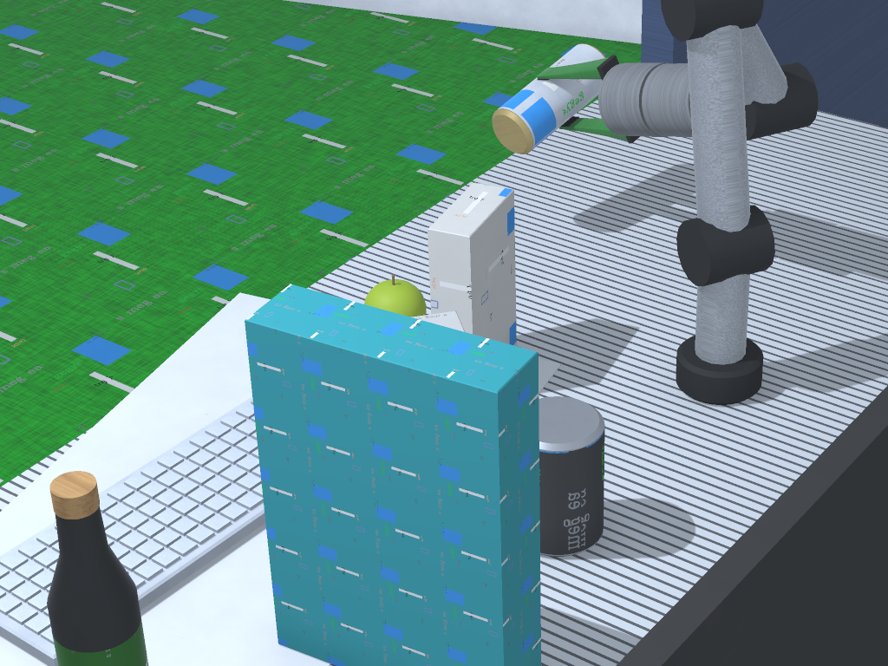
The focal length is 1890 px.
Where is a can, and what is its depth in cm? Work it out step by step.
Location: (570, 475)
Edges: (571, 398), (571, 555)
Apparent span = 555 - 398 = 157 px
True span ≈ 12.5 cm
Depth = focal length × true span / apparent span = 1890 × 12.5 / 157 = 150.5 cm
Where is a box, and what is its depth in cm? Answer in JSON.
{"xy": [396, 486], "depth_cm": 128.1}
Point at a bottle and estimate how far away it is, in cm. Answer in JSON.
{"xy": [90, 584], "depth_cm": 123.9}
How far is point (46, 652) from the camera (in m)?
1.412
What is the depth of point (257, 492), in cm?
157.0
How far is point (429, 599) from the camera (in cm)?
131.8
